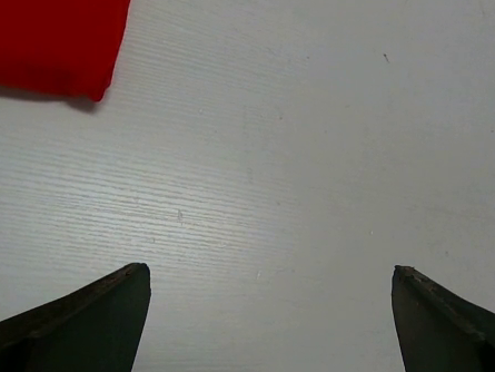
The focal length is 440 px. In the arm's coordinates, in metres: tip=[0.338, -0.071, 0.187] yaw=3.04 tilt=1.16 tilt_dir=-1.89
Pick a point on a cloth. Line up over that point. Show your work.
Cloth: pixel (29, 21)
Where the gripper would land: (163, 300)
Gap right in the picture ≈ -0.100 m
Gap up in the picture ≈ 0.166 m
Picture right, in the arm's axes = (cos(yaw), sin(yaw)) = (cos(3.04), sin(3.04)) = (-0.995, 0.101)
Picture up, in the arm's axes = (-sin(yaw), cos(yaw)) = (-0.101, -0.995)
Move = gap right × picture right + gap up × picture up = -0.100 × (-0.995, 0.101) + 0.166 × (-0.101, -0.995) = (0.083, -0.175) m
New position = tip + move = (0.338, -0.071) + (0.083, -0.175) = (0.421, -0.246) m
Distance to move = √(0.083² + (-0.175)²) = 0.194 m
Lined up before moving (within 0.02 m)? 0.194 ≥ 0.02, so no
